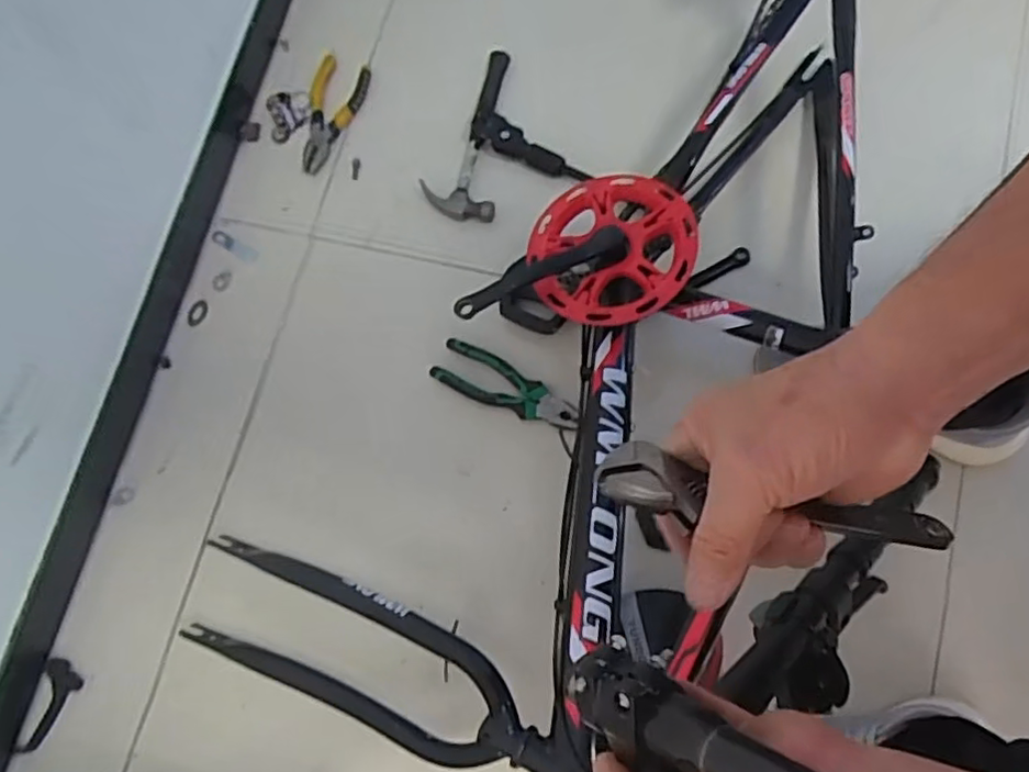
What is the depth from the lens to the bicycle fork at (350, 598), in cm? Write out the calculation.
Edge pixels: (207, 545), (516, 706)
Real size across the line of sight ≈ 32.7 cm
Size in the image = √((516 − 207)² + (706 − 545)²) = 348 px
Focal length ≈ 700 px
Depth = focal length × real size ÷ size in the image = 700 × 32.7 ÷ 348 = 65.8 cm
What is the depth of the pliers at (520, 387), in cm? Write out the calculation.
Edge pixels: (440, 365), (572, 431)
Real size across the line of sight ≈ 16.4 cm
Size in the image = √((572 − 440)² + (431 − 365)²) = 148 px
Depth = focal length × real size ÷ size in the image = 700 × 16.4 ÷ 148 = 77.6 cm
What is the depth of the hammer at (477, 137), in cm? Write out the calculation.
Edge pixels: (494, 51), (478, 223)
Real size across the line of sight ≈ 20.8 cm
Size in the image = √((494 − 478)² + (223 − 51)²) = 173 px
Depth = focal length × real size ÷ size in the image = 700 × 20.8 ÷ 173 = 84.2 cm
